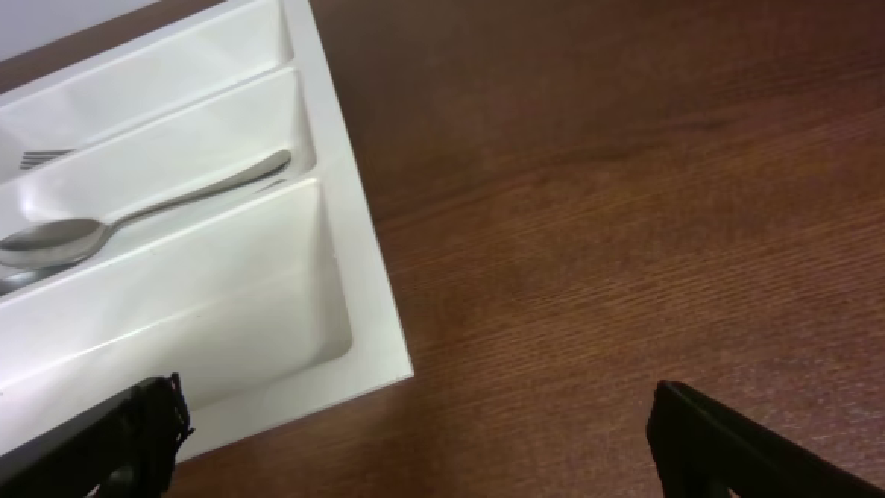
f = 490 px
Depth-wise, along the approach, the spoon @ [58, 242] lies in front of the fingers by 0.202 m.
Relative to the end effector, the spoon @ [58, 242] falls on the left.
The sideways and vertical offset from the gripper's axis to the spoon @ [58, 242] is 0.223 m to the left and 0.068 m down.
